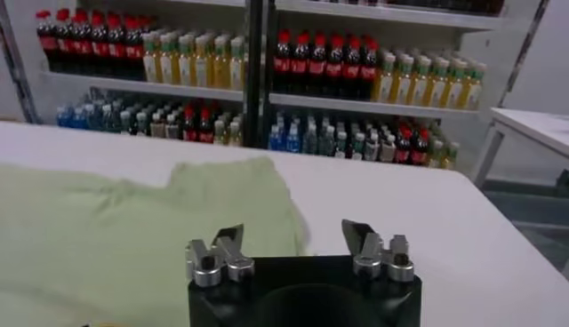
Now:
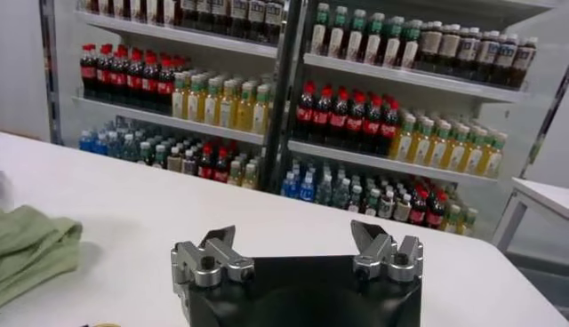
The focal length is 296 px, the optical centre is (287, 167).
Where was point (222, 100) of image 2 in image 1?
[196, 59]
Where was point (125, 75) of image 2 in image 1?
[90, 42]
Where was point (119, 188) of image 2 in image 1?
[102, 160]
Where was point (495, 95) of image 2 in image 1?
[475, 24]
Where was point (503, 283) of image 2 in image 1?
[469, 205]
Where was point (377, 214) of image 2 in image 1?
[363, 158]
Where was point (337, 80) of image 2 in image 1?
[312, 25]
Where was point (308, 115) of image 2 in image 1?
[286, 65]
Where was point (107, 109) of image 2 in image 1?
[78, 81]
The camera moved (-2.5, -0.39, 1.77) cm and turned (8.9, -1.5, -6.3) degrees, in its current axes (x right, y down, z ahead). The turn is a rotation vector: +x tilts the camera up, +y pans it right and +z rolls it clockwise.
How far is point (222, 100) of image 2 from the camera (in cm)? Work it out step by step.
Match in image 1: (196, 59)
Lens distortion: small
Without the rotation = (196, 59) rotated by (-8.9, 1.5, 6.3) degrees = (218, 101)
Parallax in x = 218 - 222 = -4 px, too small to triangulate
Depth by eye ≈ 126.6 cm
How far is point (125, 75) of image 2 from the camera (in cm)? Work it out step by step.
Match in image 1: (90, 42)
Lens distortion: small
Without the rotation = (90, 42) rotated by (-8.9, 1.5, 6.3) degrees = (123, 76)
Parallax in x = 123 - 125 = -2 px, too small to triangulate
Depth by eye ≈ 127.9 cm
